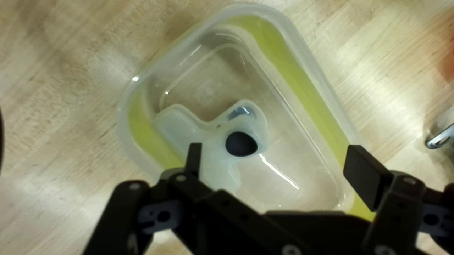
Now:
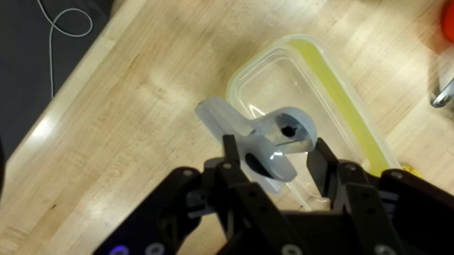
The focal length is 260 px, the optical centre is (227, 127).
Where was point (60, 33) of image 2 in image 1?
out of view
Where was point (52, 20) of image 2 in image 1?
out of view
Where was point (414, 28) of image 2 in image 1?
[427, 43]
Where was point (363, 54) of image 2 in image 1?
[360, 67]
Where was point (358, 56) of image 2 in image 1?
[352, 68]
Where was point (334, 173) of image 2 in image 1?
on the gripper
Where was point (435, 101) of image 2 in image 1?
[430, 141]
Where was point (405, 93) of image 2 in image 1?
[400, 127]
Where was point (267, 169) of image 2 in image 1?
moved
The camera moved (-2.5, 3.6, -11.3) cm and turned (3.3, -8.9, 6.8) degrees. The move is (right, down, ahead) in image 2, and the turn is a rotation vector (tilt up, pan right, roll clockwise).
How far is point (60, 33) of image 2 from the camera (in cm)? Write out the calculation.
In image 1: out of view, so can't triangulate
Depth ~ 121.2 cm
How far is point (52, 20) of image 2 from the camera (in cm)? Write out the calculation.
In image 1: out of view, so can't triangulate
Depth ~ 119.5 cm
